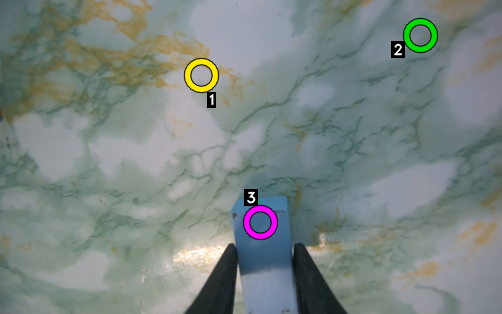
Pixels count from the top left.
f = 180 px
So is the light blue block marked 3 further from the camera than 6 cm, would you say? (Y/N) Y
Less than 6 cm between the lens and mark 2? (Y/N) N
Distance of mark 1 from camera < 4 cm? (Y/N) N
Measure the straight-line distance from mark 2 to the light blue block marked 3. 10.8 cm
